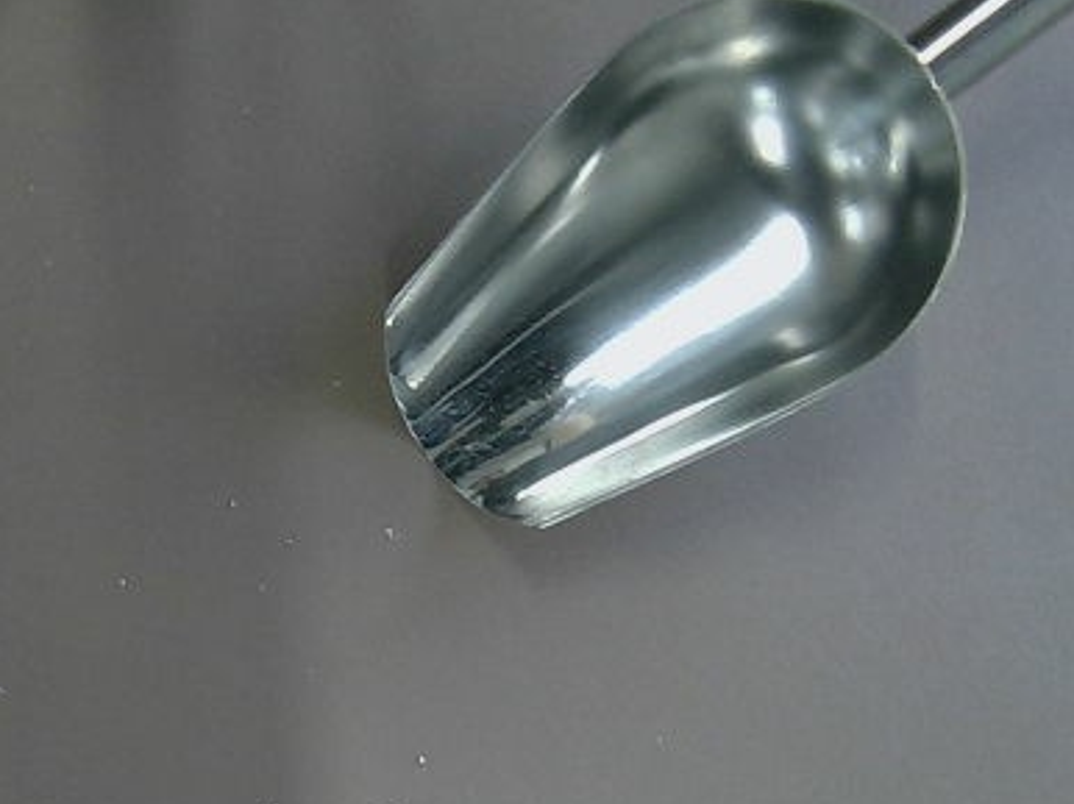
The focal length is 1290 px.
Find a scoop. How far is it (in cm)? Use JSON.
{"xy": [691, 246], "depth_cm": 31.4}
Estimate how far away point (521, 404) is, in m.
0.324
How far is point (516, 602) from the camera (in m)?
0.351
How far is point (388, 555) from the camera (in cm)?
35.2
